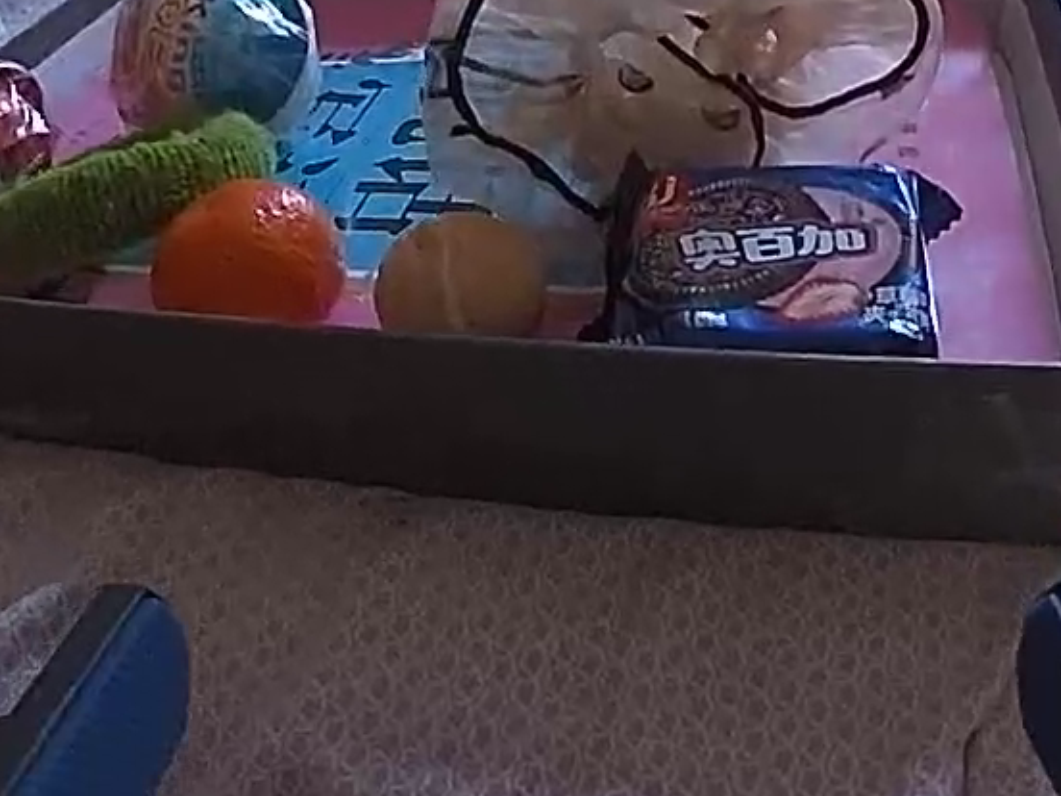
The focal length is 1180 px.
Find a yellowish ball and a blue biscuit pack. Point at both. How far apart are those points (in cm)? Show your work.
Yellowish ball: pixel (462, 277), depth: about 21.0 cm
Blue biscuit pack: pixel (779, 258), depth: about 21.0 cm
Offset in the image plane: about 5.7 cm
Depth offset = 21.0 - 21.0 = 0.0 cm
Straight-line distance = sqrt(offset in the image plane^2 + depth offset^2) = sqrt(5.7^2 + 0.0^2) = 5.7 cm
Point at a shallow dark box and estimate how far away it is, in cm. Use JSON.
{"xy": [471, 431], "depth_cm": 19.9}
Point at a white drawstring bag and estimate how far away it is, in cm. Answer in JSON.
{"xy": [683, 37], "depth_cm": 21.1}
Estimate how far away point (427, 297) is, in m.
0.21
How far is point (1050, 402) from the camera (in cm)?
17.5
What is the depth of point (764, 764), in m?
0.16
